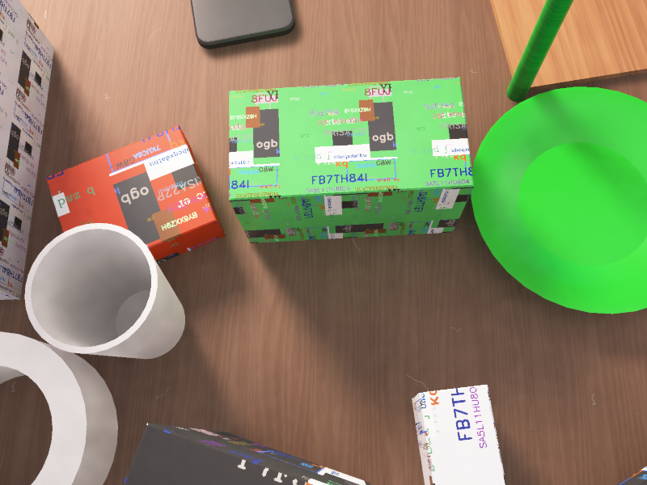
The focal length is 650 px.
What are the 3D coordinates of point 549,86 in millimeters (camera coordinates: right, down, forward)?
(154, -107, 441)

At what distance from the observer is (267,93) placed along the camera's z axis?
0.363 meters

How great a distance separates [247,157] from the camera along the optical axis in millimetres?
352

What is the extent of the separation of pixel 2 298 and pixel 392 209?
25.2cm

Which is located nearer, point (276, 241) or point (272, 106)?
point (272, 106)

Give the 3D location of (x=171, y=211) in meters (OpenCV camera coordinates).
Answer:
(-0.093, -0.019, 0.393)

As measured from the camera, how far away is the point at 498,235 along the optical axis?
397mm

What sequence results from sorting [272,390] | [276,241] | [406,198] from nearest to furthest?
[406,198], [272,390], [276,241]

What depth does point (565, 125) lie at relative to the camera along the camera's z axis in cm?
42.4

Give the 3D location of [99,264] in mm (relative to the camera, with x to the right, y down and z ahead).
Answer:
(-124, 12, 359)

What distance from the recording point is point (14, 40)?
411mm

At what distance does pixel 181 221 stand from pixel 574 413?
0.259m

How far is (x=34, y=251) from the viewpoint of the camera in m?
0.422

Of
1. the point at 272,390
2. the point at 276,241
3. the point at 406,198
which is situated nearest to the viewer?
the point at 406,198

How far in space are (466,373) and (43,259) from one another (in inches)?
9.62

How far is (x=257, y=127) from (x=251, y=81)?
4.35 inches

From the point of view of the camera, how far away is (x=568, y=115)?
1.388 ft

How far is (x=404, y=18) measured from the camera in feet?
1.525

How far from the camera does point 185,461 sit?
0.740 ft

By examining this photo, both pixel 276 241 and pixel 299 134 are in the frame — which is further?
pixel 276 241

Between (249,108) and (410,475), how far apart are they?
0.228 m

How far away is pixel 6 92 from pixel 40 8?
0.374 ft
